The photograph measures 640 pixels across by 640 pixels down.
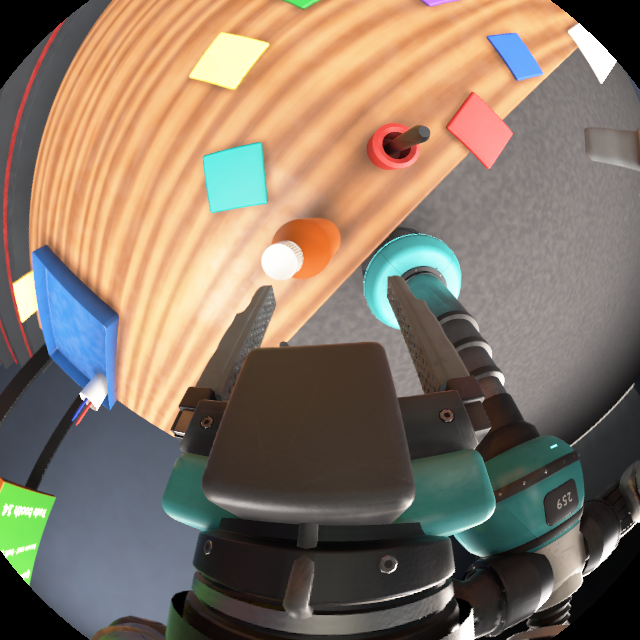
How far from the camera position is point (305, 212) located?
30.2 centimetres

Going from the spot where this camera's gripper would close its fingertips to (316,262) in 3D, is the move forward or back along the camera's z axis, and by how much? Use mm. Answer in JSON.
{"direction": "forward", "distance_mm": 41}

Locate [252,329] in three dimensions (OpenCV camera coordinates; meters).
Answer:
(-0.036, 0.005, 0.123)

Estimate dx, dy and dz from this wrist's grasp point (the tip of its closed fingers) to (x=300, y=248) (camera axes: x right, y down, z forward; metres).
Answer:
(-0.023, -0.037, 0.020)

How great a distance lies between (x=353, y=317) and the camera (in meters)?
1.26

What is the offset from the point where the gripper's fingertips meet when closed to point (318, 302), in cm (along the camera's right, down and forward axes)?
(-1.0, -0.7, 21.1)

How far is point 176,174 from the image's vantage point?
266 millimetres

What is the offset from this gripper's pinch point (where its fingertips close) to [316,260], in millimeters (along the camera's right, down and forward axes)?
(-10, -32, 39)

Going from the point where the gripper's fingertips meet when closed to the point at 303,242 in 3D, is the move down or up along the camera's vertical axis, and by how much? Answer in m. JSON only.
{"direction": "up", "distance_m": 0.044}

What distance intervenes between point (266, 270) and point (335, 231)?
13.7 cm

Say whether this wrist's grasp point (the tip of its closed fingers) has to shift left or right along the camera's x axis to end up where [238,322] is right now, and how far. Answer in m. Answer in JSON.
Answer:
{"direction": "left", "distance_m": 0.052}

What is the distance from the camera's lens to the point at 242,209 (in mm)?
301

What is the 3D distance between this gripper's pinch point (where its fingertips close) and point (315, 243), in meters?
0.06

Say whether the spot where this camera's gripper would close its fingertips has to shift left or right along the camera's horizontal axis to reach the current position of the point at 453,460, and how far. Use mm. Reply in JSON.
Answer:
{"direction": "right", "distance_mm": 24}

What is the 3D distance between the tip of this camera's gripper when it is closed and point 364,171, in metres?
0.21

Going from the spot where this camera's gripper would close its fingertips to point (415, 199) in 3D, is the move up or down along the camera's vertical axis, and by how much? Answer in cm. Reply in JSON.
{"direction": "up", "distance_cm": 14.5}

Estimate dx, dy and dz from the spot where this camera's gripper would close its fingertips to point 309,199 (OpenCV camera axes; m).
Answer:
(-0.021, -0.141, 0.125)

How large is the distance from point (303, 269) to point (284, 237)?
0.03m

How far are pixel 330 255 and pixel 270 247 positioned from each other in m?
0.07

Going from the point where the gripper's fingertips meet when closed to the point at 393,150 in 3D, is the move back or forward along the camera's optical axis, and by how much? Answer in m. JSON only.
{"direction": "forward", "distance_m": 0.042}
